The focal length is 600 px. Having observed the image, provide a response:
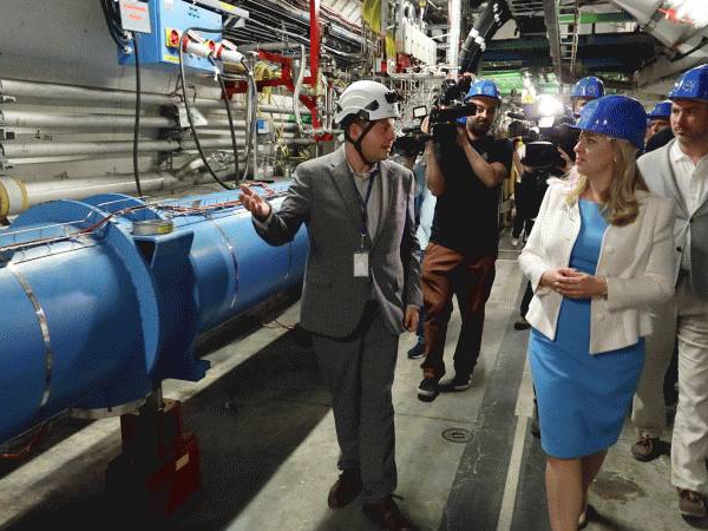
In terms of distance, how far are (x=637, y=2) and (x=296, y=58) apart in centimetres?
396

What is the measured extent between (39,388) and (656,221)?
5.95 ft

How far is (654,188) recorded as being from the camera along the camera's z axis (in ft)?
7.68

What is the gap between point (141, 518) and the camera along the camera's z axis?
220cm

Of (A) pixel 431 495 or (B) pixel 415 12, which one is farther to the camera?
(B) pixel 415 12

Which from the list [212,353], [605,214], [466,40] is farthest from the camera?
[466,40]

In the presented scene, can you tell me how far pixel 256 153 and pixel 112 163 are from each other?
1041 millimetres

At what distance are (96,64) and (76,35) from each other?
8.3 inches

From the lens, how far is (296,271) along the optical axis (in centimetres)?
372

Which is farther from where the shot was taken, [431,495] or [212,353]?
[212,353]

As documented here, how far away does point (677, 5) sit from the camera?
5.25 m

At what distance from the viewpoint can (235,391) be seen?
137 inches

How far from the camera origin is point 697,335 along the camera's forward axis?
231 centimetres

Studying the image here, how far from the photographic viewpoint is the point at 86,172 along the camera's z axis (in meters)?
3.58

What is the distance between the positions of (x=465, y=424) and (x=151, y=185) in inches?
96.1

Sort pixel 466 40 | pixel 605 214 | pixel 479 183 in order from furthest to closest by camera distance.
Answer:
pixel 466 40, pixel 479 183, pixel 605 214

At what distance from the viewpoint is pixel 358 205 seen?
2.14 m

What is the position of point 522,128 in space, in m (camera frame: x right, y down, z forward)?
(1.31, -1.07, 4.69)

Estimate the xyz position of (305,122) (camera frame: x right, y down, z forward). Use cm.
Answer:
(-49, -145, 609)

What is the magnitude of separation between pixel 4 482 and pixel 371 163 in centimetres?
206

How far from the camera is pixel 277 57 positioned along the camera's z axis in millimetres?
4635

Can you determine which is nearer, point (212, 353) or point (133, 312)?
point (133, 312)

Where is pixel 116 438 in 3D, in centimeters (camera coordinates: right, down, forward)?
(-117, 85, 292)
